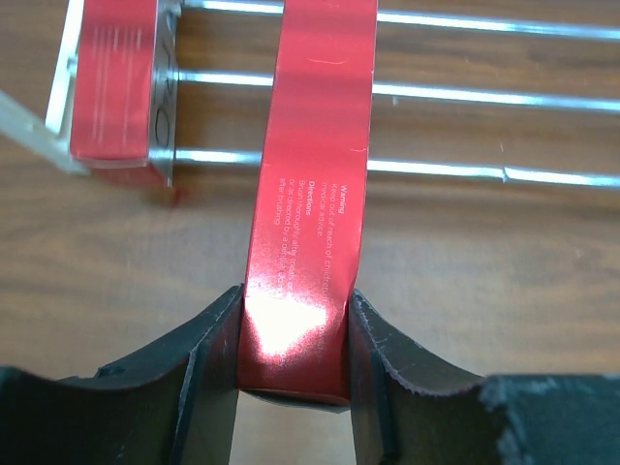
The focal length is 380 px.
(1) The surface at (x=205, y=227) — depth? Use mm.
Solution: 263 millimeters
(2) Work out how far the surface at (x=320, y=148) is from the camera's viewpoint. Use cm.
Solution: 14.0 centimeters
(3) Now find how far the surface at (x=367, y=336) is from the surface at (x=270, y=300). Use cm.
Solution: 4.2 centimeters
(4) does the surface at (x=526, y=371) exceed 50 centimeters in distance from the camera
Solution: no
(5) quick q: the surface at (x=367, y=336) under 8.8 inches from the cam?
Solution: yes
